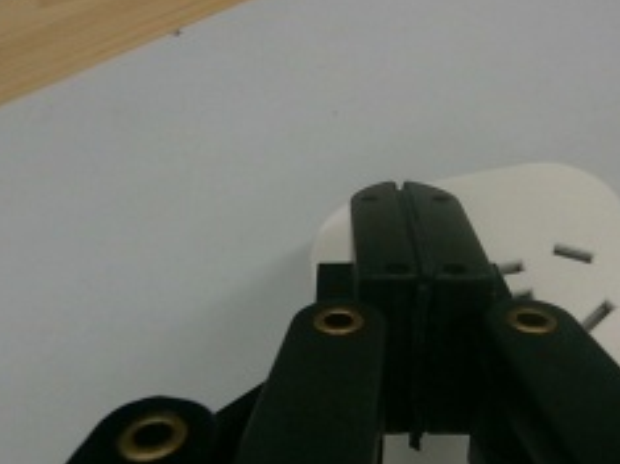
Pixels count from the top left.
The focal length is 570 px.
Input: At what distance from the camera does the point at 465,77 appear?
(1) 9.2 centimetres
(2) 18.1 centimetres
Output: 2
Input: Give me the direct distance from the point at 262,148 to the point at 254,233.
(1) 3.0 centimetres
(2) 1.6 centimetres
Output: 1
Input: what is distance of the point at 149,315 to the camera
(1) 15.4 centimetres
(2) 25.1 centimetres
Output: 1
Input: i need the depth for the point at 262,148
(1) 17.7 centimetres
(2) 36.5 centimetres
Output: 1
